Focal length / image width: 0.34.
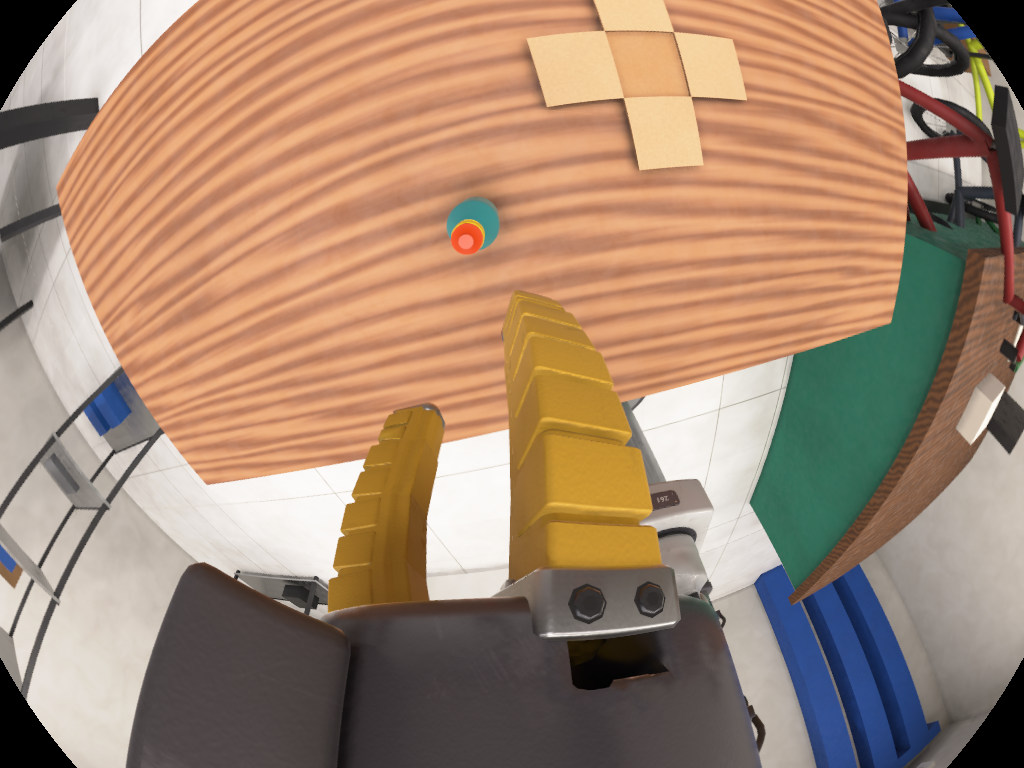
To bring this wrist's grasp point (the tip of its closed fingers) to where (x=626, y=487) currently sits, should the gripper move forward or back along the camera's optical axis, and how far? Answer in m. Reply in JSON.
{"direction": "back", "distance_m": 0.094}

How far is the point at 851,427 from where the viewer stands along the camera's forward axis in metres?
1.078

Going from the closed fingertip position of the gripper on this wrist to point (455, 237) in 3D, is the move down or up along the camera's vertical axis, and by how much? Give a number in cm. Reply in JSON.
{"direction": "up", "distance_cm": 12.6}

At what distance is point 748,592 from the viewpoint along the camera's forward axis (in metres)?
3.470

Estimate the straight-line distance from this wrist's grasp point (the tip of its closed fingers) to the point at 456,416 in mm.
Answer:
456

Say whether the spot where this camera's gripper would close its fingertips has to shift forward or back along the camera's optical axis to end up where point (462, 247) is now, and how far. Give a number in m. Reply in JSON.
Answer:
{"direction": "forward", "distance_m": 0.118}

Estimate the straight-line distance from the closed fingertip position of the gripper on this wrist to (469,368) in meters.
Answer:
0.400

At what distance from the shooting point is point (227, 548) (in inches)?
94.26

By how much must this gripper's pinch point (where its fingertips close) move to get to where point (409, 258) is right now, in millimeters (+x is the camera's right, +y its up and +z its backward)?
(-133, 177, -295)

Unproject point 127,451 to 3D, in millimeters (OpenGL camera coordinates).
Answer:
(-3375, -592, -1676)

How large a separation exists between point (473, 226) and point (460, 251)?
23 millimetres

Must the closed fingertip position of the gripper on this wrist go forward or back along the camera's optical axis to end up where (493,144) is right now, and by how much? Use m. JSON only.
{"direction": "forward", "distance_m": 0.219}

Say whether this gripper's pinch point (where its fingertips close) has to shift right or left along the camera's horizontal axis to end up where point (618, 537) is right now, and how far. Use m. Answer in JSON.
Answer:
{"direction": "right", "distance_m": 0.018}

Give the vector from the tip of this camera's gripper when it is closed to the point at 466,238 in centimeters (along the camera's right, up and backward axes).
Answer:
(-3.1, 12.2, -11.4)

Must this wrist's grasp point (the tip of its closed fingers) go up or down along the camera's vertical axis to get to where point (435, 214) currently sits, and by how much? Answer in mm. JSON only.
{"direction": "up", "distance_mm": 226}

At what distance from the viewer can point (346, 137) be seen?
1.100 ft

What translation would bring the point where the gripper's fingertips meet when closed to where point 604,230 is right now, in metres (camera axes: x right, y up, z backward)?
(0.128, 0.214, -0.286)

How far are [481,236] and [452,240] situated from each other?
24 millimetres

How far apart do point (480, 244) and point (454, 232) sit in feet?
0.077

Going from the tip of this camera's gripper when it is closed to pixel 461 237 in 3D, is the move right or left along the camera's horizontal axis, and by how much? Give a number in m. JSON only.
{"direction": "left", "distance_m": 0.035}
